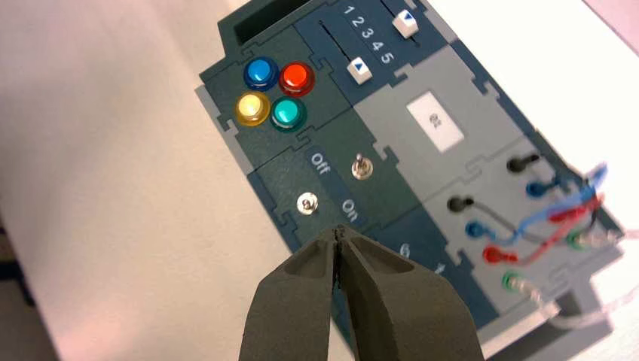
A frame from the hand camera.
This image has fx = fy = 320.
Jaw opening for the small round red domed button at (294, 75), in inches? Maybe 1.2in.
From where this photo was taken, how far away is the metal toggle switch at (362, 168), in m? Somewhere near 0.268m.
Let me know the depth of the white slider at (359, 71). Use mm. Looks like 268mm.
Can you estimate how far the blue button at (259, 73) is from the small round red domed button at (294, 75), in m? Just about 0.032m.
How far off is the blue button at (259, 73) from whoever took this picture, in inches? Roughly 11.3in from the viewpoint.
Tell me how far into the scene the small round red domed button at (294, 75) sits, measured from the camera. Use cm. I'd say 28.2cm.
